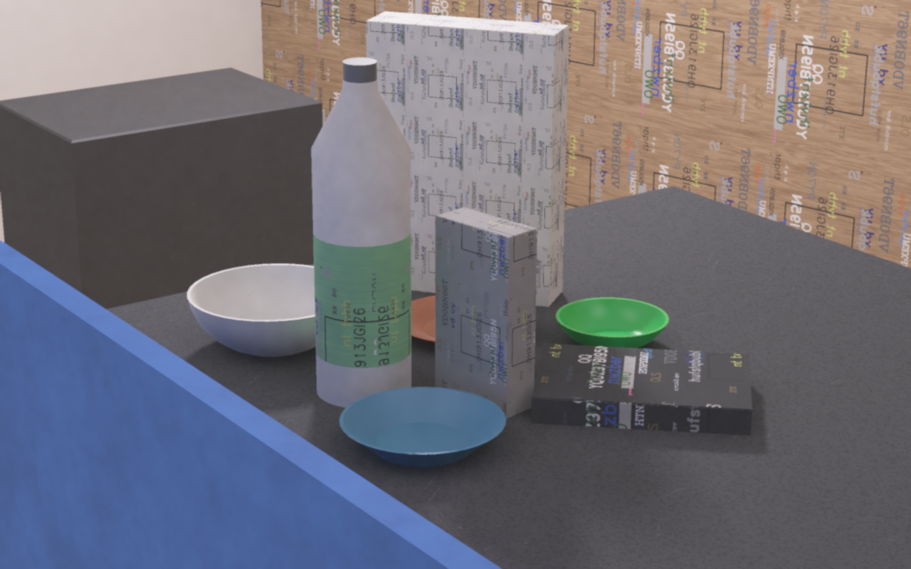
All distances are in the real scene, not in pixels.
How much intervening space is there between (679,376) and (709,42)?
293.0cm

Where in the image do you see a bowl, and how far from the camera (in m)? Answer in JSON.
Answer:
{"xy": [258, 302], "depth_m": 1.854}

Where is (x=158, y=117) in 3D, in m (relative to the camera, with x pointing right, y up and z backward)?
(-0.584, 0.328, -3.578)

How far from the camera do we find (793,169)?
441.3 centimetres

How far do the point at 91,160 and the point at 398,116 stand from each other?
1.678 meters

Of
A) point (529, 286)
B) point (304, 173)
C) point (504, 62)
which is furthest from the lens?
point (304, 173)

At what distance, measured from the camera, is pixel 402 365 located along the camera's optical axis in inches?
65.31

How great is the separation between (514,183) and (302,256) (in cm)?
195.6

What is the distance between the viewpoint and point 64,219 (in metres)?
3.510

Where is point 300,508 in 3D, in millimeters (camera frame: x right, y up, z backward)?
(-81, -117, -951)

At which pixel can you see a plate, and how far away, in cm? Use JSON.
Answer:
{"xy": [422, 424], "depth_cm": 160.9}

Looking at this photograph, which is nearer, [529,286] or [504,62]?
[529,286]

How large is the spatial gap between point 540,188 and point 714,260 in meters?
0.285

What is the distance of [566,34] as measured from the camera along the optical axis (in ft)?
6.056

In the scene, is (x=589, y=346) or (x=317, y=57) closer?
(x=589, y=346)

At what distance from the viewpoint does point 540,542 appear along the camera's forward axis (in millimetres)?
1410

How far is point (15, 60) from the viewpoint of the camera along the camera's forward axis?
4891mm

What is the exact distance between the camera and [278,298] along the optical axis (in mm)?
1859

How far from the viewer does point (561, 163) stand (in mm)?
1885
